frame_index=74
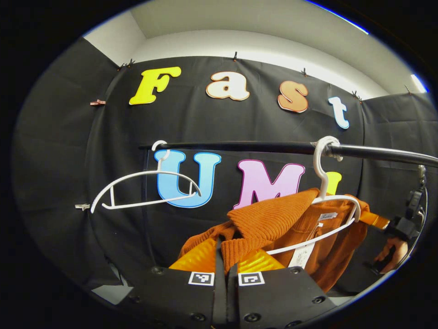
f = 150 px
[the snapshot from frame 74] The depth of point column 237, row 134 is 67.9 cm.
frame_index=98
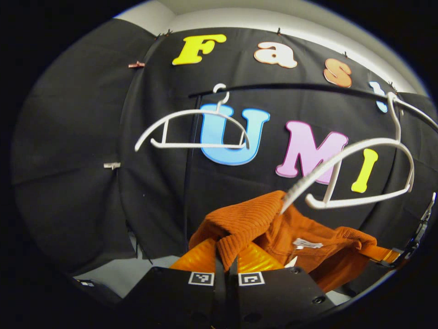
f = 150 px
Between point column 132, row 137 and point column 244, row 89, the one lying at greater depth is point column 132, row 137.
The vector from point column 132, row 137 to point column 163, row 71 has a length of 49.1 cm.
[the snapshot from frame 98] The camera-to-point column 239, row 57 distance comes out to 56.8 cm.
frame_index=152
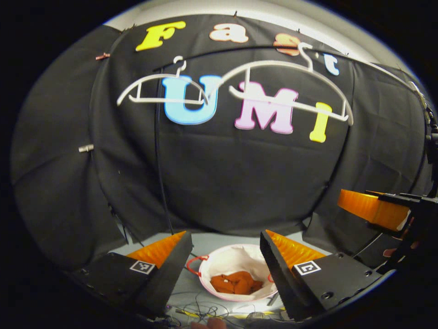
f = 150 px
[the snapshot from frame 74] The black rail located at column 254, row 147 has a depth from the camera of 20.1 cm.
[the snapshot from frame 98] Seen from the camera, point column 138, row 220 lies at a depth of 87.4 cm.
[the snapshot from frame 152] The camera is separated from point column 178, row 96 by 66.9 cm.
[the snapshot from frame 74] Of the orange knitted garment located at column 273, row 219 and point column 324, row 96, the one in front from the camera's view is the orange knitted garment located at column 273, row 219.
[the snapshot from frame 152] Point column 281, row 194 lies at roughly 92.5 cm from the camera.
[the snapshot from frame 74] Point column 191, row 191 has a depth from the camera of 66.3 cm.
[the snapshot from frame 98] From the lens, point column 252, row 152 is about 64.4 cm away.
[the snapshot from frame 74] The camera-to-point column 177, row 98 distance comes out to 69.7 cm.
